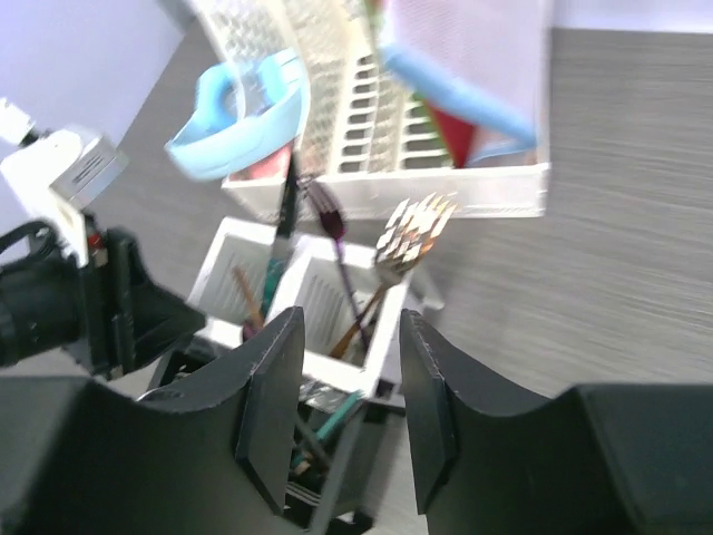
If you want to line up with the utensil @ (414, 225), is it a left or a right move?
right
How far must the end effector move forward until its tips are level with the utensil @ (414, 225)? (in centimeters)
13
